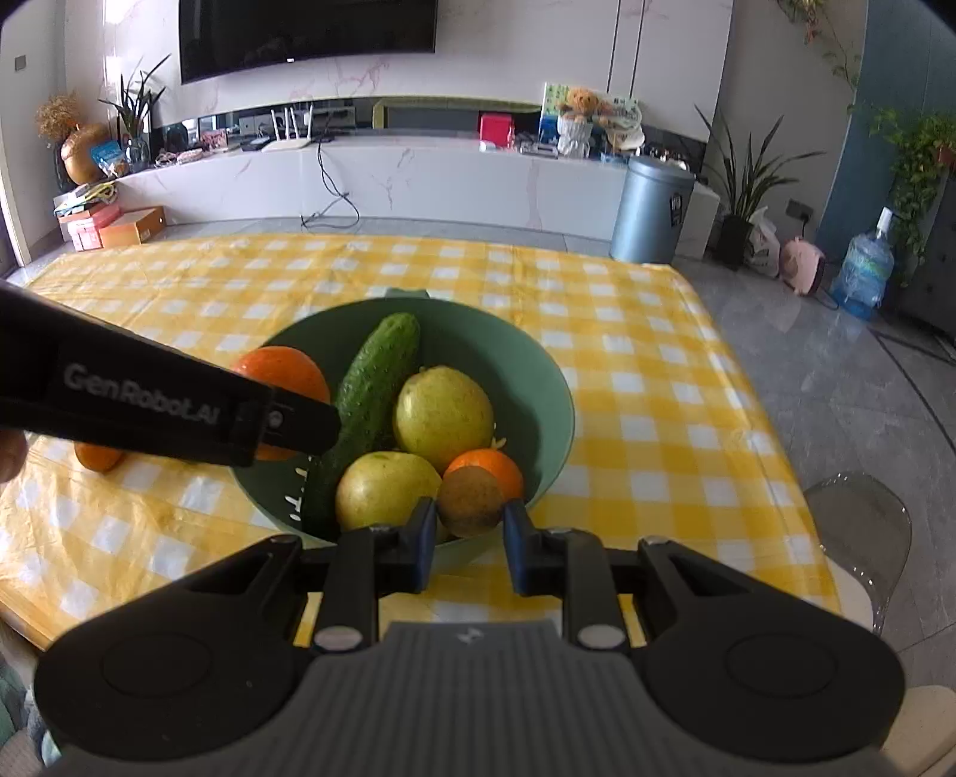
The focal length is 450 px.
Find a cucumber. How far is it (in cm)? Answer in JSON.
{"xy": [366, 395], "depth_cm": 26.9}
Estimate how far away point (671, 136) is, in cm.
156.3
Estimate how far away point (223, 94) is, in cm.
150.1
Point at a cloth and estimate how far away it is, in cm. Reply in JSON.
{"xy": [675, 452], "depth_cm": 32.9}
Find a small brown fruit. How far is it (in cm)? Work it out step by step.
Position in the image: (469, 495)
Opposite edges: (457, 469), (481, 534)
Apparent size = sqrt((481 - 457)^2 + (534 - 469)^2) = 69 px
True size: about 2.3 cm
Depth = focal length * true size / apparent size = 450 * 2.3 / 69 = 15.0 cm
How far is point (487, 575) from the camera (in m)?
0.25
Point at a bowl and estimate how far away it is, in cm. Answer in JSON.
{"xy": [523, 381], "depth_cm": 29.4}
